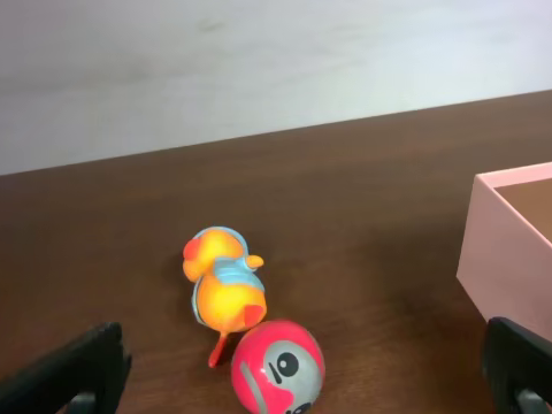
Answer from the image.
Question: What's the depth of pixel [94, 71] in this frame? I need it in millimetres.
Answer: Roughly 563 mm.

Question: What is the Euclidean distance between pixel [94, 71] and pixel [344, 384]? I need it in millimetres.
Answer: Roughly 543 mm.

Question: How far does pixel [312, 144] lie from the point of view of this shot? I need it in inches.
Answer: Roughly 22.2 in.

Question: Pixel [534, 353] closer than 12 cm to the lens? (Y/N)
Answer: Y.

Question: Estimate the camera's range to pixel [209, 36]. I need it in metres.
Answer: Roughly 0.548 m.

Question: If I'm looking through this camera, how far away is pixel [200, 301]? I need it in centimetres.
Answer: Roughly 28.3 cm.

